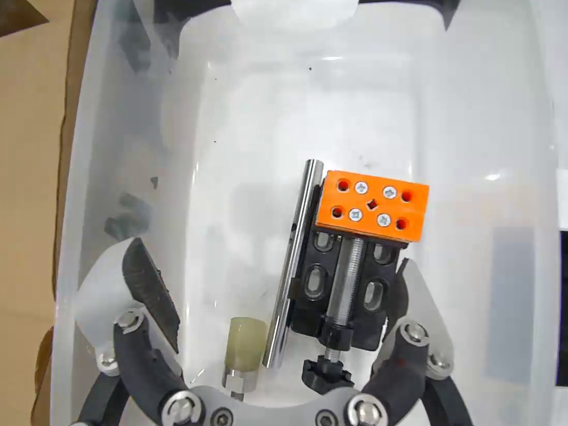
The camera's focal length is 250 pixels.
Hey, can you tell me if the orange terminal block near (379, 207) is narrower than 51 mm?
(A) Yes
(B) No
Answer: A
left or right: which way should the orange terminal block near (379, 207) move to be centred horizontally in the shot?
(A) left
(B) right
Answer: A
